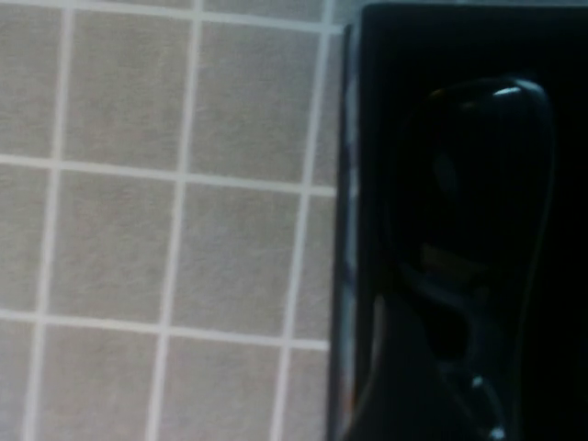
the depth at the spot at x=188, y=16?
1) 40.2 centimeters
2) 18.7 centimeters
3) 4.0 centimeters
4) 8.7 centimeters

2) 18.7 centimeters

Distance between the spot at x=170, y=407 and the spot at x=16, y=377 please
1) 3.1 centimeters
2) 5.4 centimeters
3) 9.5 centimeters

2) 5.4 centimeters

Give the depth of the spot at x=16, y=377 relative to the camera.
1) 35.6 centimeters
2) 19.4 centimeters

2) 19.4 centimeters

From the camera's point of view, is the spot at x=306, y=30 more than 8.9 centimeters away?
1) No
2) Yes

2) Yes

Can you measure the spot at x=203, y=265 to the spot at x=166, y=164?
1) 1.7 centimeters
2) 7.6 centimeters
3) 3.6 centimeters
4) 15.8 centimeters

3) 3.6 centimeters

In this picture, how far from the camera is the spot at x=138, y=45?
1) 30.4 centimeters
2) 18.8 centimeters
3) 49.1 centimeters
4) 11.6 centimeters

2) 18.8 centimeters

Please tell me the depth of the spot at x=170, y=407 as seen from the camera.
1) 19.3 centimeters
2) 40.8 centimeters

1) 19.3 centimeters

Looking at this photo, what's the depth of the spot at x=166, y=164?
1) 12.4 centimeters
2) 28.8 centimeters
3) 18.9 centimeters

3) 18.9 centimeters

